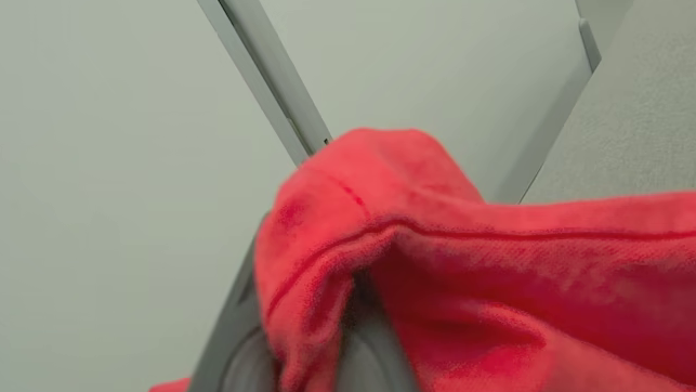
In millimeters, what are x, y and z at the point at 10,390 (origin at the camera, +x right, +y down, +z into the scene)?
(-315, 183, 456)

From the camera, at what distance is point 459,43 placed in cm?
100.4

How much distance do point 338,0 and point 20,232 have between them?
0.54 m

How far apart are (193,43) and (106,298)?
0.31m

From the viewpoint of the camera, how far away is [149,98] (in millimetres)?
566

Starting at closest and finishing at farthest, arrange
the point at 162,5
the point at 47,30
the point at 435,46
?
the point at 47,30, the point at 162,5, the point at 435,46

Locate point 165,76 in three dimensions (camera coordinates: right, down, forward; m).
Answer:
(-0.207, -0.137, 0.580)

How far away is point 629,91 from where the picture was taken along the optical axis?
0.78 meters

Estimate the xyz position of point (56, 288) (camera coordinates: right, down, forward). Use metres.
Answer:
(-0.286, 0.091, 0.489)

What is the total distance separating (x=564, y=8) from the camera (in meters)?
1.32

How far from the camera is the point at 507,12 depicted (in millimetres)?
1132

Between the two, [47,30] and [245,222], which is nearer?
[47,30]

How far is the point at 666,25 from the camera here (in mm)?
886

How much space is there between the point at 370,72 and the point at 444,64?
0.655 ft

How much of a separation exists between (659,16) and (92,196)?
928 mm

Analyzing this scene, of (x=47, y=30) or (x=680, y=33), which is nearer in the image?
(x=47, y=30)

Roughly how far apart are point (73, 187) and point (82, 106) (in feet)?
0.28

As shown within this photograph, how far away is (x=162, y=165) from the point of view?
577mm

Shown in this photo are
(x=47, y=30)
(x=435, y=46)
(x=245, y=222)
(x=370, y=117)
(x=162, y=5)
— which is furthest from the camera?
(x=435, y=46)

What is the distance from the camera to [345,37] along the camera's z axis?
31.18 inches

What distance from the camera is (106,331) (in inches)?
20.65

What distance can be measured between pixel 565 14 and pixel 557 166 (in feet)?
2.53
